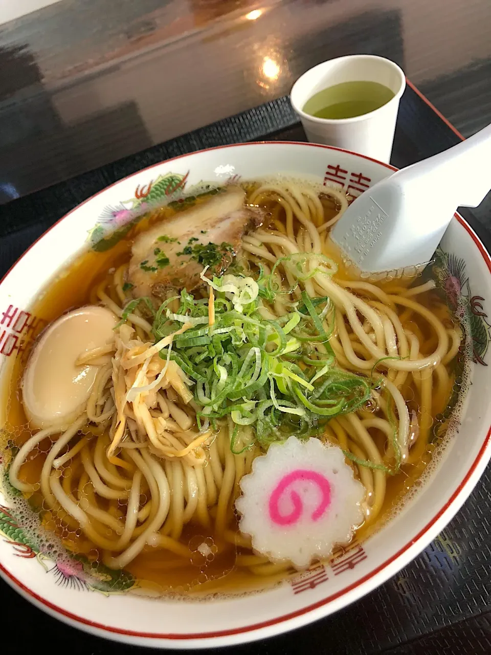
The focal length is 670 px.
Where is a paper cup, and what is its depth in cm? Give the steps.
Pixel: (355, 128)
Endpoints: (307, 71), (393, 135)
Span in pixels = √((393 − 307)² + (135 − 71)²) = 107 px
True span ≈ 6.0 cm
Distance = focal length × true span / span in pixels = 670 × 6.0 / 107 = 37.6 cm
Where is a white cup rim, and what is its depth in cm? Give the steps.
Pixel: (354, 117)
Endpoints: (292, 107), (404, 75)
Span in pixels = √((404 − 292)² + (107 − 75)²) = 116 px
True span ≈ 6.2 cm
Distance = focal length × true span / span in pixels = 670 × 6.2 / 116 = 35.8 cm
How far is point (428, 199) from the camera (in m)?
0.311
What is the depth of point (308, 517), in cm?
29.5
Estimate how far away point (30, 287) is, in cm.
37.8
